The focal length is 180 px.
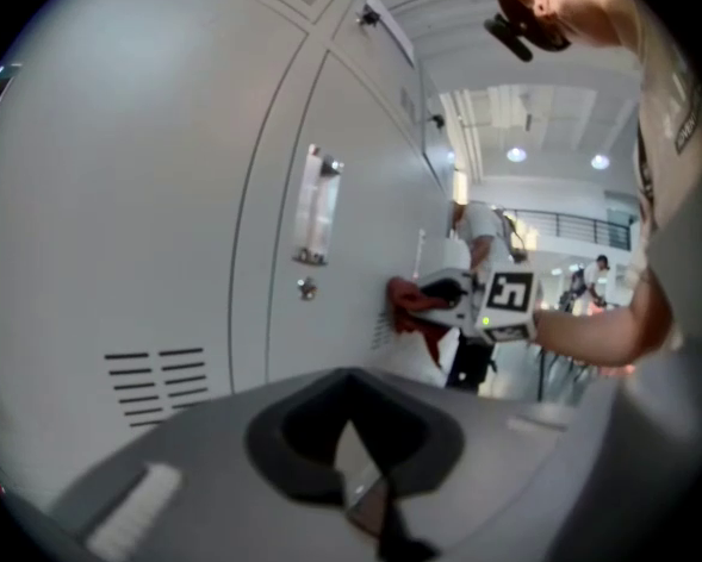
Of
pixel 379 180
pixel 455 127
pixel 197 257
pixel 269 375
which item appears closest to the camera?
pixel 197 257

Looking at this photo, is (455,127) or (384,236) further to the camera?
(455,127)

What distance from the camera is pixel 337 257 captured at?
188 mm

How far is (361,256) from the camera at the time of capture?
220mm

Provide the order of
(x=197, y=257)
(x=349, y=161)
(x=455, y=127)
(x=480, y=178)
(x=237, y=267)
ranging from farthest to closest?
(x=480, y=178), (x=455, y=127), (x=349, y=161), (x=237, y=267), (x=197, y=257)

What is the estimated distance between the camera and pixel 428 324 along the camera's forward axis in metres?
0.283

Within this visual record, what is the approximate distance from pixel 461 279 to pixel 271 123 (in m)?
0.303

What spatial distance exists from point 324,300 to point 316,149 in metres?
0.148

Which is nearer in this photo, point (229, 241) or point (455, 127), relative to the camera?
point (229, 241)

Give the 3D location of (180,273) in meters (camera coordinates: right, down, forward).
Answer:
(-0.102, -0.005, 0.083)

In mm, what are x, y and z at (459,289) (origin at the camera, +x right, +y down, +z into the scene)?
(169, 14, 257)

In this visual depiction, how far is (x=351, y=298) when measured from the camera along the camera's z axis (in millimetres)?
215

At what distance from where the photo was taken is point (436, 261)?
0.533 m

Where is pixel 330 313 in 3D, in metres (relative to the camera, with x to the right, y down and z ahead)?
(-0.022, 0.036, 0.192)

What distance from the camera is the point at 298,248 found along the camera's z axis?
5.84 inches

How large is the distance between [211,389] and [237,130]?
0.190 metres

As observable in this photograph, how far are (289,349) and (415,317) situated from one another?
0.212 meters

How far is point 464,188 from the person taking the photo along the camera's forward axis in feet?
16.607

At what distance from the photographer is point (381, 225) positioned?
0.812 ft

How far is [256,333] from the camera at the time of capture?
0.129 m

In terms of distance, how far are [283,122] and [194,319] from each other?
0.163 meters

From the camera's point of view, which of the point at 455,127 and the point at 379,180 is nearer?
the point at 379,180

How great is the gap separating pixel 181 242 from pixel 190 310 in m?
0.043
